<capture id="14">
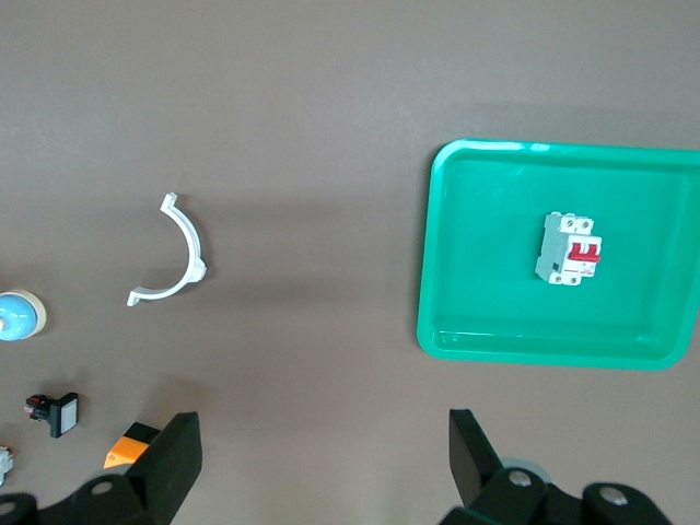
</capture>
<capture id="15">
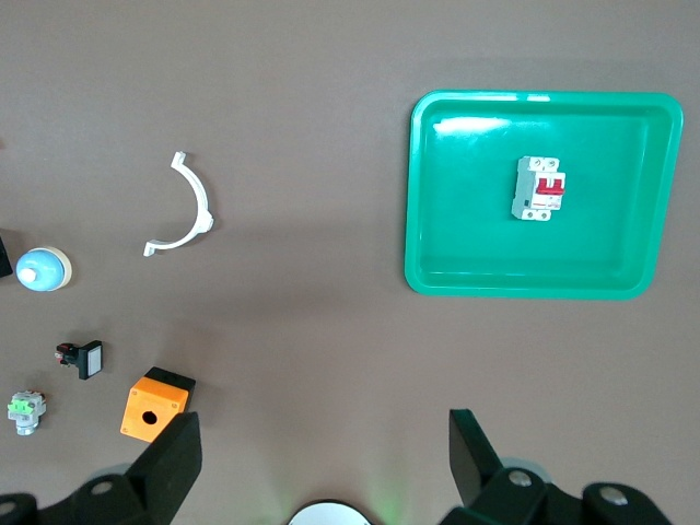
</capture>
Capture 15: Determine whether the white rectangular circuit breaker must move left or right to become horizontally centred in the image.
left

